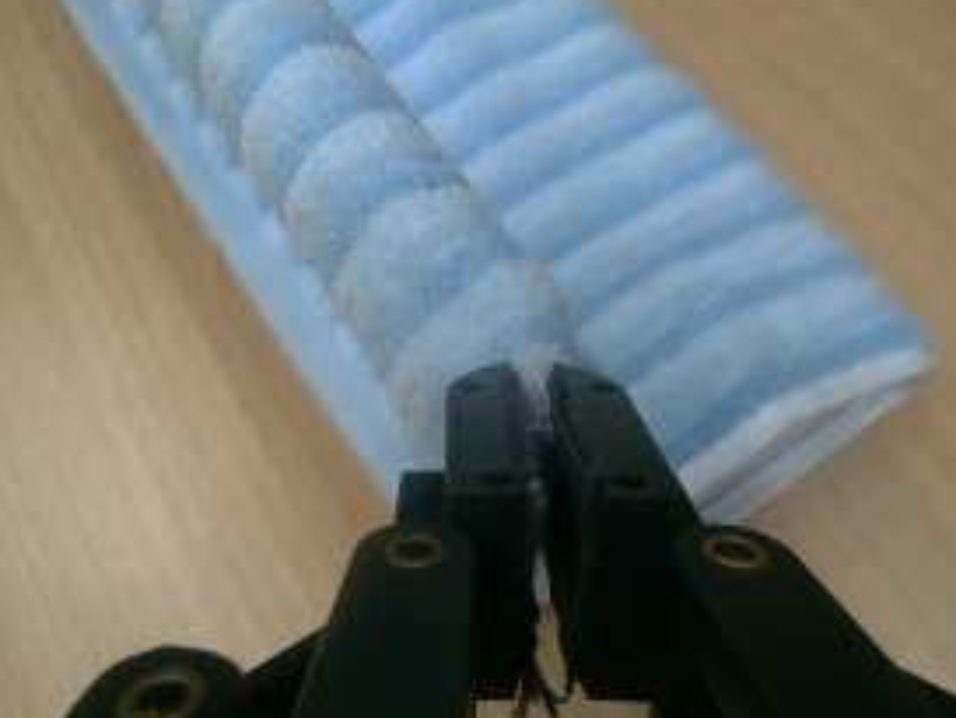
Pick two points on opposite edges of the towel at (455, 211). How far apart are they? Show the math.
True size ≈ 12.1 cm
Edges: (294, 355), (642, 46)
Apparent size = √((642 − 294)² + (355 − 46)²) = 465 px
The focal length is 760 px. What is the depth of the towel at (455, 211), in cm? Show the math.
Depth = focal length × true size / apparent size = 760 × 12.1 / 465 = 19.8 cm
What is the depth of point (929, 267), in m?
0.194
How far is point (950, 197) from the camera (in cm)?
20.2
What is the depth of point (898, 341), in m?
0.156
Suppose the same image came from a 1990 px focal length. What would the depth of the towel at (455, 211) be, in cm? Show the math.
Depth = focal length × true size / apparent size = 1990 × 12.1 / 465 = 51.8 cm
